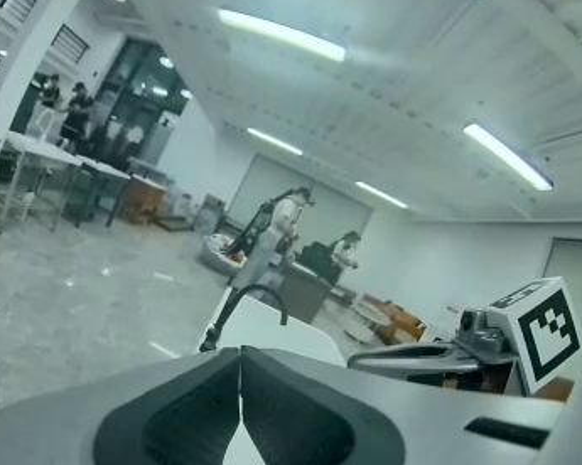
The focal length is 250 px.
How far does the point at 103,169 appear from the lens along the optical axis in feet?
7.974

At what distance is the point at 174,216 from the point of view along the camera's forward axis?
4.657 m

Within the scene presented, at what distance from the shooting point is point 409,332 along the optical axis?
4.339m

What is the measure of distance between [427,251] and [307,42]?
4.626 m

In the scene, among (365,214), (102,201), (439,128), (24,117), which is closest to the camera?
(24,117)

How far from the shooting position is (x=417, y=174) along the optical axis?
4292 millimetres

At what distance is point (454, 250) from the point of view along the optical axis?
4.768 m

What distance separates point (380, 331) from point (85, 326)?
465.7 centimetres

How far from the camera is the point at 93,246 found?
212.8cm

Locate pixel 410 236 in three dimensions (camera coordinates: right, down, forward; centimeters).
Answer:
(254.6, 9.9, 541.5)

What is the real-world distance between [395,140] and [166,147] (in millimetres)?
4161

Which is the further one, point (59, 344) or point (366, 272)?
point (366, 272)

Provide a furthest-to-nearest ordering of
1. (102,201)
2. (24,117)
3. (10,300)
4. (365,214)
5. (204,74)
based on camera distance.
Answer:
(365,214) > (204,74) > (102,201) > (24,117) > (10,300)

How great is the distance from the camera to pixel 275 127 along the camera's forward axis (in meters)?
4.630

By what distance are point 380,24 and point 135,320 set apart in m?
3.036

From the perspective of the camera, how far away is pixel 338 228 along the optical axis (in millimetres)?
5215

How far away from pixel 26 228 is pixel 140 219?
2301mm

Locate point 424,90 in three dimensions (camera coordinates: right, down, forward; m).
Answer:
(1.419, -1.414, 2.368)

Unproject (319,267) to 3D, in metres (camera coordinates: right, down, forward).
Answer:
(0.460, 0.546, 4.108)

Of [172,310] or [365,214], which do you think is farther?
[365,214]

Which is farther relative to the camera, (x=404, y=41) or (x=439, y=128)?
(x=439, y=128)

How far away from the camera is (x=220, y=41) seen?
223.6 centimetres

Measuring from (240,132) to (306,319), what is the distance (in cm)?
373.4
